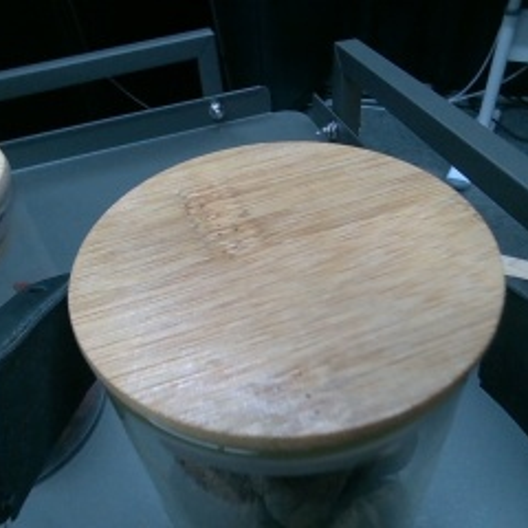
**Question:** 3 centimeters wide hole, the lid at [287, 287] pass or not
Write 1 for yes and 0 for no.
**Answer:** 0

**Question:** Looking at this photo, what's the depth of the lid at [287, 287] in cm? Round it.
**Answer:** 7 centimeters

